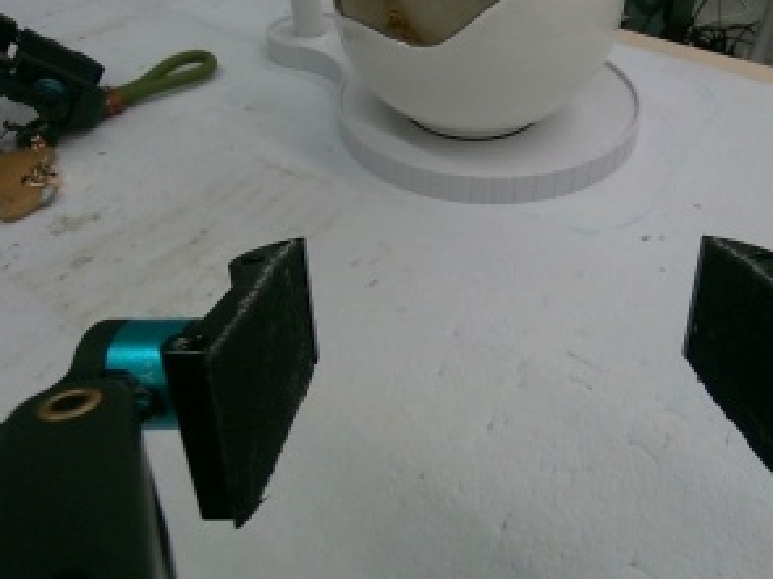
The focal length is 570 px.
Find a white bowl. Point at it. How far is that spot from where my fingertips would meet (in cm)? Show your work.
Where the fingertips would meet: at (500, 339), depth: about 11.2 cm
White bowl: at (478, 85), depth: about 23.8 cm
Ahead = object depth - fingertip depth = 23.8 - 11.2 = 12.6 cm
Right of the fingertips: about 0.1 cm
Down from the fingertips: about -9.9 cm
Distance = sqrt(ahead^2 + right^2 + down^2) = sqrt(12.6^2 + 0.1^2 + (-9.9)^2) = 16.0 cm
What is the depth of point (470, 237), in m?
0.25
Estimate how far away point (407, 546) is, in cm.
16.2
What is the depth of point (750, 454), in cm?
18.1
